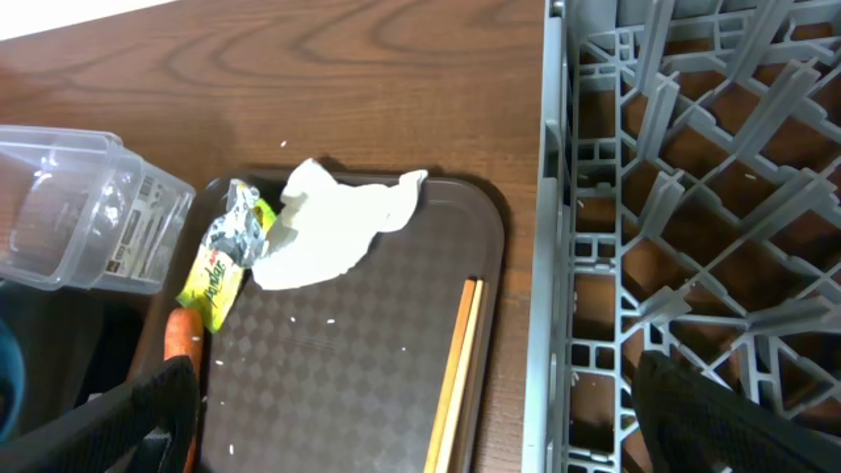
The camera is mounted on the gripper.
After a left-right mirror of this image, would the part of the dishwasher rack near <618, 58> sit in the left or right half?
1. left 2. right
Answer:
1
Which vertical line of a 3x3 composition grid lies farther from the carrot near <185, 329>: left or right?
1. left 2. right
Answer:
2
